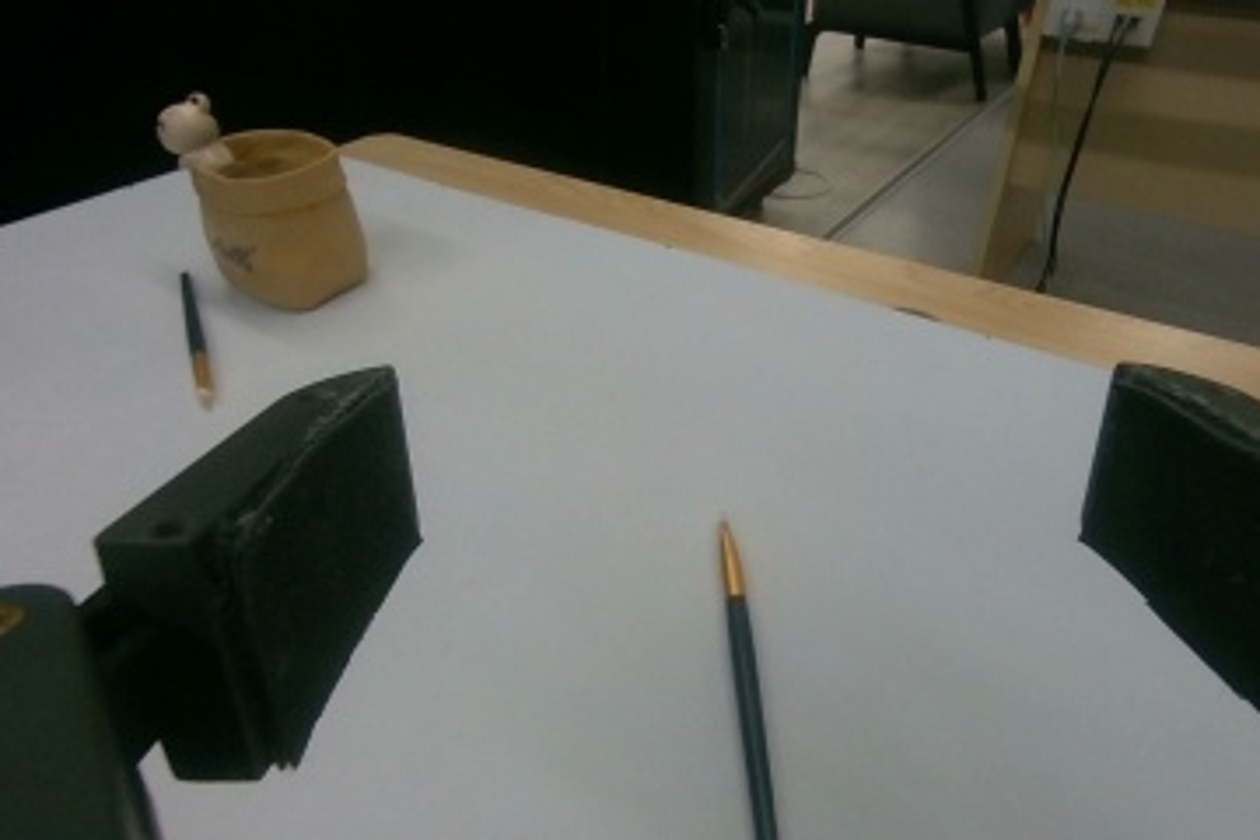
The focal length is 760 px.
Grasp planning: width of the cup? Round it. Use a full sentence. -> Side to side, the width of the cup is about 7 cm.
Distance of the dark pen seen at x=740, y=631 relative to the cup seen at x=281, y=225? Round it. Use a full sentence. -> The straight-line distance between the cup seen at x=281, y=225 and the dark pen seen at x=740, y=631 is 32 cm.
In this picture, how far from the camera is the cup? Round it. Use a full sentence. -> The distance from the camera to the cup is 39 cm.
